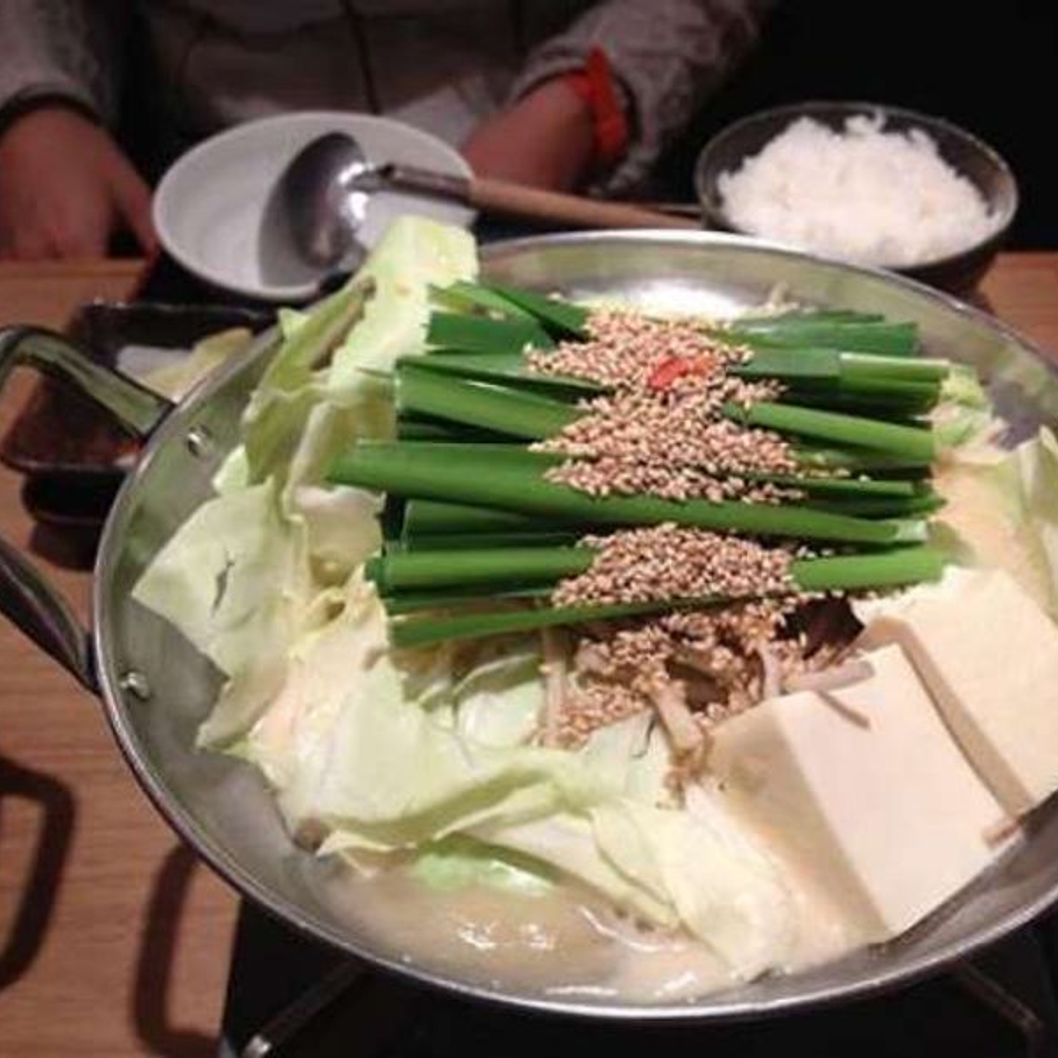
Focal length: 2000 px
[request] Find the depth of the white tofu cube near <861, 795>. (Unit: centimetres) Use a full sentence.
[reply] The estimated depth of the white tofu cube near <861, 795> from the camera is 47.8 centimetres.
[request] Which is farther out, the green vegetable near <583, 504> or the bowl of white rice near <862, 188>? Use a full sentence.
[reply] In this photo, of the green vegetable near <583, 504> and the bowl of white rice near <862, 188>, the more distant one is the bowl of white rice.
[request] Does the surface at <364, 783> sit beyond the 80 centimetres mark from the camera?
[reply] no
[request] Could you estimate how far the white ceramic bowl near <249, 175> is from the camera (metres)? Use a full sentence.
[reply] The camera sees the white ceramic bowl near <249, 175> at a depth of 0.739 metres.
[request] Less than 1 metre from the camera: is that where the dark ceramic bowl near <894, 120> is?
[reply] yes
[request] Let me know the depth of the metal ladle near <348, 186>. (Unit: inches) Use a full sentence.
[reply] The metal ladle near <348, 186> has a depth from the camera of 28.2 inches.
